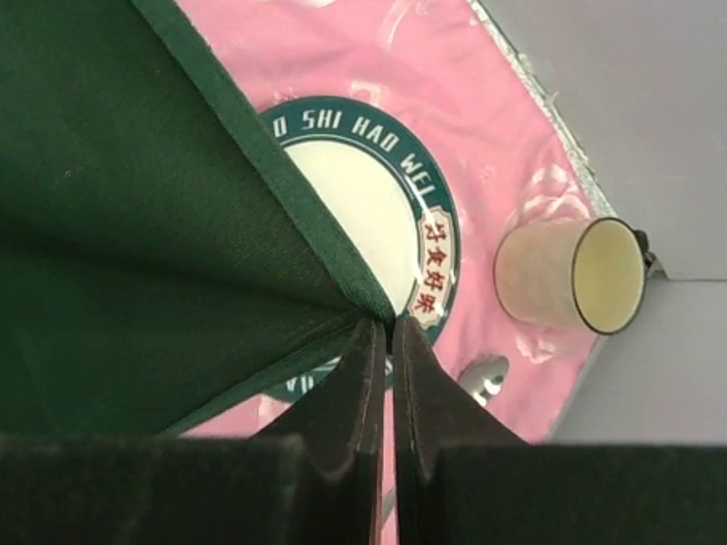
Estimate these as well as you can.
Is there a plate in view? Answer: Yes
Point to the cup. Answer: x=572, y=275
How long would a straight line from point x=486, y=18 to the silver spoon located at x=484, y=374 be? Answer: Approximately 29.4 centimetres
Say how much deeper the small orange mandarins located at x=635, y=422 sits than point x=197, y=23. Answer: I don't see any small orange mandarins in this image.
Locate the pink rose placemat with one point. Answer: x=365, y=19
